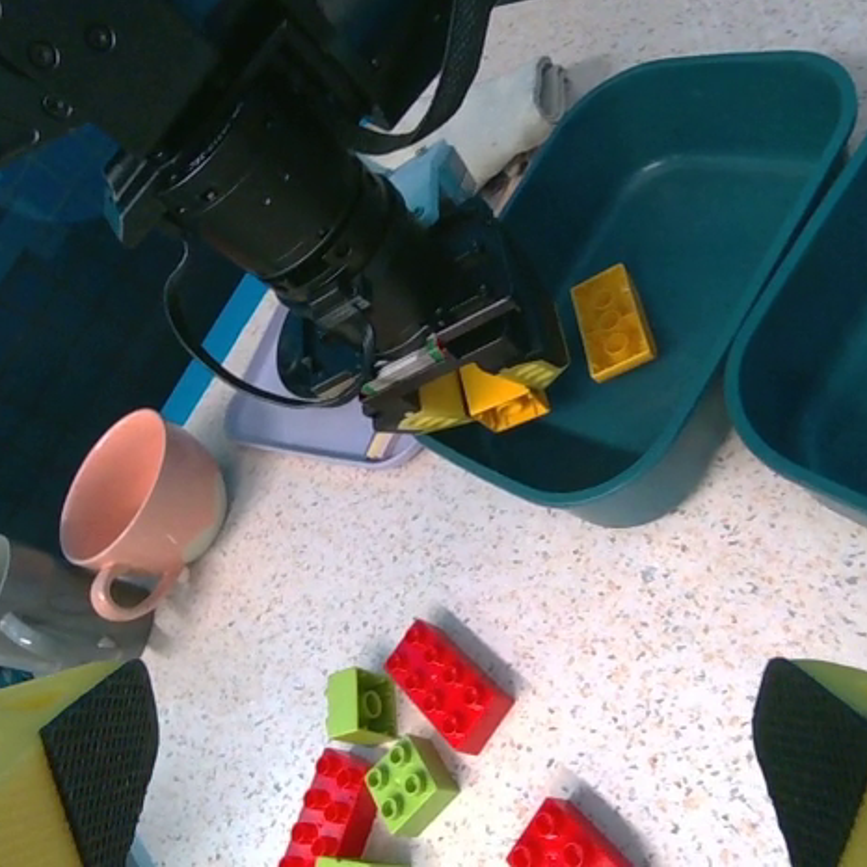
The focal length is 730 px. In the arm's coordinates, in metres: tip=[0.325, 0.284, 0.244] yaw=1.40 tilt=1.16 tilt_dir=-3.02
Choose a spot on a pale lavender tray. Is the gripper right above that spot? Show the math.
Pale lavender tray: at (309, 428)
Where the gripper would land: (829, 843)
Gap right in the picture ≈ -0.271 m
Gap up in the picture ≈ 0.277 m
Picture right, in the arm's axes = (cos(yaw), sin(yaw)) = (cos(1.40), sin(1.40)) = (0.170, 0.985)
Picture up, in the arm's axes = (-sin(yaw), cos(yaw)) = (-0.985, 0.170)
Move = gap right * picture right + gap up * picture up = -0.271 * (0.170, 0.985) + 0.277 * (-0.985, 0.170) = (-0.319, -0.220) m
New position = tip + move = (0.325, 0.284) + (-0.319, -0.220) = (0.006, 0.064) m
Length of the move = sqrt((-0.319)^2 + (-0.220)^2) = 0.388 m
Lined up (within 0.02 m)? 0.388 >= 0.02, so no
